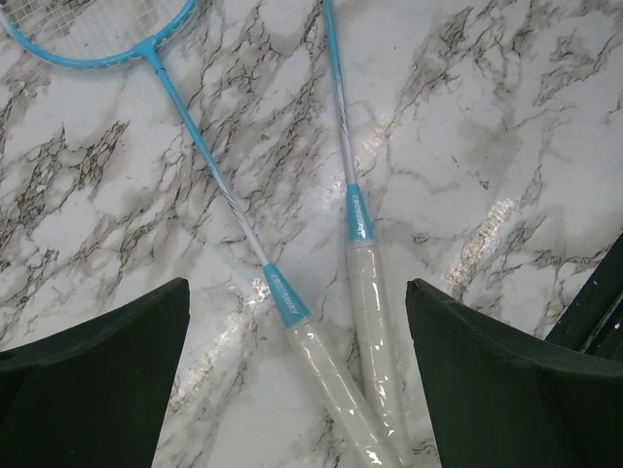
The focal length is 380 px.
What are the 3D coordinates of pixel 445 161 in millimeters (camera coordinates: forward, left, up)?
(310, -107, 63)

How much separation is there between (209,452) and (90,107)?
0.990 feet

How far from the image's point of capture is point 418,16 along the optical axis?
1.059 ft

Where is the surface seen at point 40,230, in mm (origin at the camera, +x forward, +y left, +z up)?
(315, 229, 7)

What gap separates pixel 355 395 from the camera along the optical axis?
0.833 feet

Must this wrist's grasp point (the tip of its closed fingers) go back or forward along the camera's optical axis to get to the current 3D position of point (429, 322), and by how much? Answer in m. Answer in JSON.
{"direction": "back", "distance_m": 0.029}

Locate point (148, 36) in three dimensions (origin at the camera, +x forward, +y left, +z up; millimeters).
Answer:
(328, 144, 175)

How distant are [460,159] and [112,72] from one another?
1.001ft

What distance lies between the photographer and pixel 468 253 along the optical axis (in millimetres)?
302

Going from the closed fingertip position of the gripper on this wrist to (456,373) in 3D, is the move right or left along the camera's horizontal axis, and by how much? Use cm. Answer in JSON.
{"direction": "right", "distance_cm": 4.3}

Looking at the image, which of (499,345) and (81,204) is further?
(81,204)

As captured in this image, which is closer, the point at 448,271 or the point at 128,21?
the point at 448,271

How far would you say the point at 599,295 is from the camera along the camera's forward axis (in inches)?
11.69

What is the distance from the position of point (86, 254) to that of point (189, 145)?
4.87 inches

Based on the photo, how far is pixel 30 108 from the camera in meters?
0.326

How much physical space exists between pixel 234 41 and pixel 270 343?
0.256 meters

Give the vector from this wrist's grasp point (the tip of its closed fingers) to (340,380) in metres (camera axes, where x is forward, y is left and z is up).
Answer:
(0.105, -0.024, -0.076)

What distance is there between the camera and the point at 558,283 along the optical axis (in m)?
0.298

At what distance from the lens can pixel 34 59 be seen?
1.085ft

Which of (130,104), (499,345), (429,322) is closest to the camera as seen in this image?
(499,345)

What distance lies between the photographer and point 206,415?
29.6cm

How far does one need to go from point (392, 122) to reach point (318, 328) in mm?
177

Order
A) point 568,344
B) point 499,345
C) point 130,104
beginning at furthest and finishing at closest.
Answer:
1. point 130,104
2. point 568,344
3. point 499,345

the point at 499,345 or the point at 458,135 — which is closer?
the point at 499,345

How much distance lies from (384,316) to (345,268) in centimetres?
4.9

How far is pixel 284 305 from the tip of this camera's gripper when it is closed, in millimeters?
121

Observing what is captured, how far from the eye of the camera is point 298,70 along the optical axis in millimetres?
321
